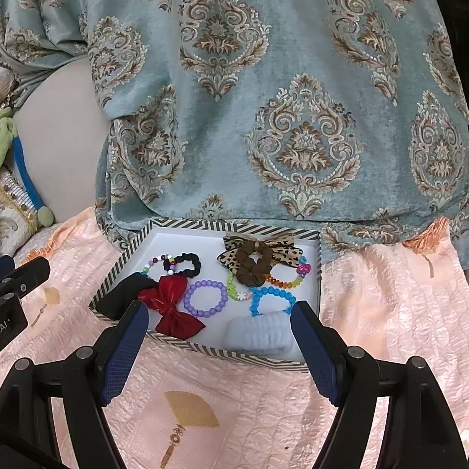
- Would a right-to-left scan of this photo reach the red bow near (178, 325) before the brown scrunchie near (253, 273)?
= no
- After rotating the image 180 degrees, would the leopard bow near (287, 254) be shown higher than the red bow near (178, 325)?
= no
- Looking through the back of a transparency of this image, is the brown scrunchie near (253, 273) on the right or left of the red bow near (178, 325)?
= left
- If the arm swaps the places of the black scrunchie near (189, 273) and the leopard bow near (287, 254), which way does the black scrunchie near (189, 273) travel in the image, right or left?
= right
